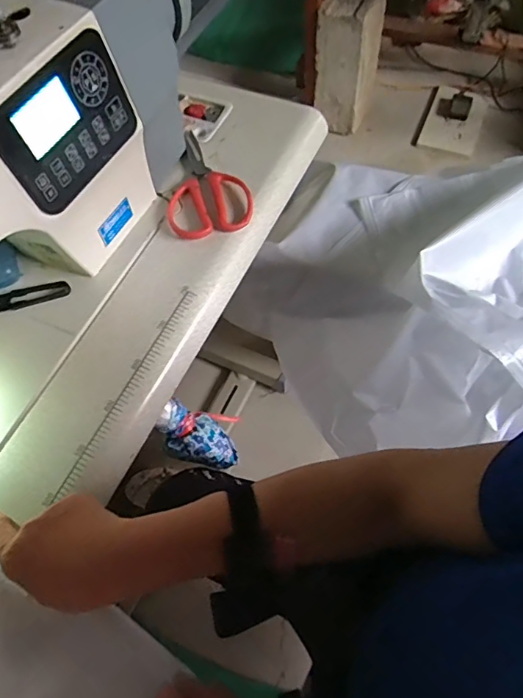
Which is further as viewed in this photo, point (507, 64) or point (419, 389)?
point (507, 64)

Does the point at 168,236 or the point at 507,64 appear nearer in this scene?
the point at 168,236

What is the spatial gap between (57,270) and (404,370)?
0.565 m

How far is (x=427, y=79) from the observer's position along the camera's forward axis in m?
1.857

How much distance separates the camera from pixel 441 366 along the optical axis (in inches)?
32.54

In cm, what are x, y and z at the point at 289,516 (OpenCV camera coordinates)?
(2.1, 12.8, 37.7)

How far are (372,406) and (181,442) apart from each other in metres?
0.331

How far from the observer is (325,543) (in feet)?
1.253

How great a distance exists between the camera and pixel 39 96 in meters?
0.416

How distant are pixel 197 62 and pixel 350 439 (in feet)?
5.580

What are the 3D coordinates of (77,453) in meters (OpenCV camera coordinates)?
(-0.179, 0.102, 0.479)

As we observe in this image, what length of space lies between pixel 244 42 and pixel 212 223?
168.5cm

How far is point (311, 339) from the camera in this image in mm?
945

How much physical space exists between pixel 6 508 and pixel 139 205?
0.362 metres

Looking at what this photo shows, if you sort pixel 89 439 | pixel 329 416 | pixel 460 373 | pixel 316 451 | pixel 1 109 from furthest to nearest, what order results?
pixel 316 451
pixel 329 416
pixel 460 373
pixel 89 439
pixel 1 109

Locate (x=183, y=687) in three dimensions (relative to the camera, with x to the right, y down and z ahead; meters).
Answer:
(-0.057, 0.244, 0.356)

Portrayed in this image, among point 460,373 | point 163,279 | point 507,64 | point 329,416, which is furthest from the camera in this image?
point 507,64

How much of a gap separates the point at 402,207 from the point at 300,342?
12.15 inches

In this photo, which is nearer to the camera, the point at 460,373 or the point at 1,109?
the point at 1,109

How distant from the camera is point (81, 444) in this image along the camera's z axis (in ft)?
1.584

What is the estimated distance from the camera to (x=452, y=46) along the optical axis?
1.673 meters

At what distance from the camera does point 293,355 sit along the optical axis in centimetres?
100.8

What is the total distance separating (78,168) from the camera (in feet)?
1.549
